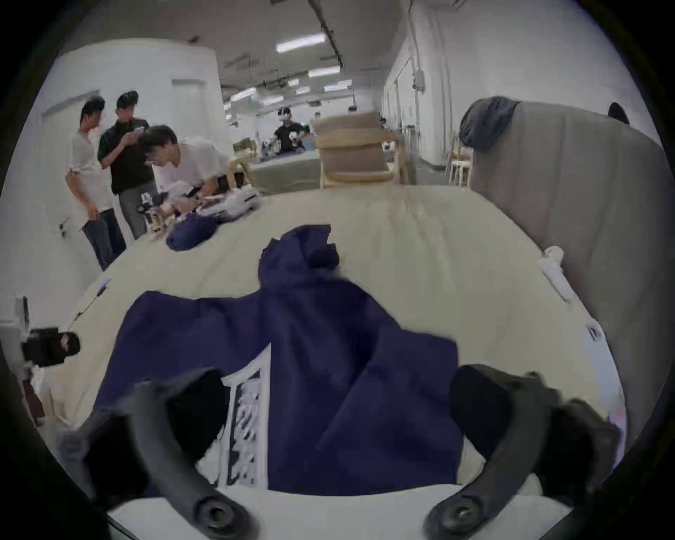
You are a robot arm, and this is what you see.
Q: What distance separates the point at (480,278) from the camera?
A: 29.7 cm.
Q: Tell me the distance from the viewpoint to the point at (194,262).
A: 45.8 cm.
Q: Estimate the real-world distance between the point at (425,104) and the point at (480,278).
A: 382.6 cm.
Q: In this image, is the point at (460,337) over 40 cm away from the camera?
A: No.
